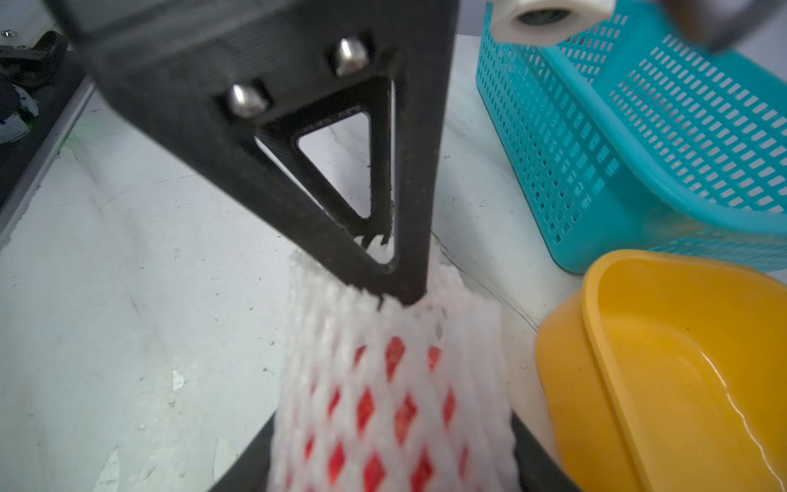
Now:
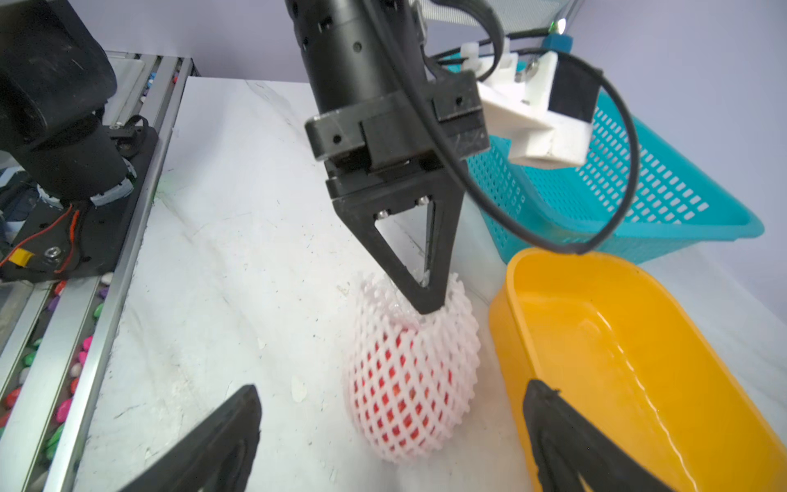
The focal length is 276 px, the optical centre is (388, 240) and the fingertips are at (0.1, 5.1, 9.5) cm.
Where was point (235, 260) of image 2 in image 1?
[162, 243]
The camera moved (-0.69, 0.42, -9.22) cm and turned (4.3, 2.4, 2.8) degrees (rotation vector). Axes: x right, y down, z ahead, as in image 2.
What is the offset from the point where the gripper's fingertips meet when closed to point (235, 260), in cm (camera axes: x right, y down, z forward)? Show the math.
In image 1: (162, 243)
Lens distortion: small
Without the rotation = (162, 243) rotated by (-4.3, -2.4, -2.8) degrees = (142, 276)
Parallax in x = 142 - 235 = -93 px
Pixels from centre = 142 - 388 = -246 px
Depth = (focal length * move right - pixels from centre * move ahead) / parallax = (276 * (-0.69) - (-246) * (-9.22)) / (-93) = (-190.44 - 2268.12) / (-93) = -2458.56 / (-93) = 26.4 cm
Right of the camera ≈ -14.7 cm
Down from the camera ≈ 1.8 cm
Offset = (right, down, depth) - fingertips = (-14.7, 1.8, 26.4) - (0.1, 5.1, 9.5) = (-14.8, -3.3, 16.9) cm
Would closing now pinch that exact spot? no
